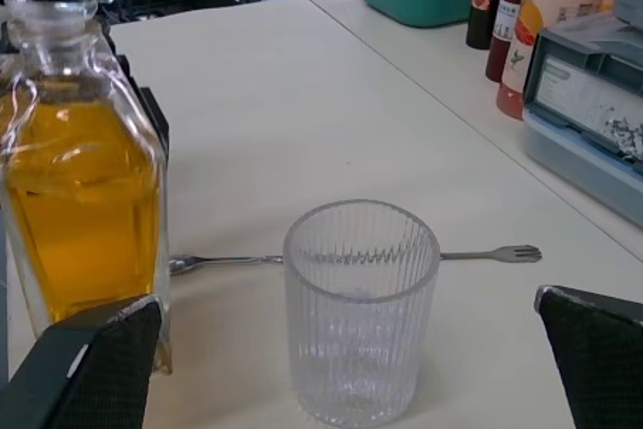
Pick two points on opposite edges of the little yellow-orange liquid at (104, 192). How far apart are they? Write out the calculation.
Physical span ~ 5.1 cm
Opposite edges: (16, 220), (157, 177)
Span in pixels = sqrt((157 - 16)**2 + (220 - 177)**2) = 147 px
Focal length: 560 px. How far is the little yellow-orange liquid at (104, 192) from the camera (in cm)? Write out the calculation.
Depth = focal length * physical span / span in pixels = 560 * 5.1 / 147 = 19.4 cm
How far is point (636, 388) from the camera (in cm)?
7.4
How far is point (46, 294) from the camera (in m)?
0.211
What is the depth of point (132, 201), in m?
0.199
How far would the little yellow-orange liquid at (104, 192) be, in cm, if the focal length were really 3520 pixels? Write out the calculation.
Depth = focal length * physical span / span in pixels = 3520 * 5.1 / 147 = 122.1 cm
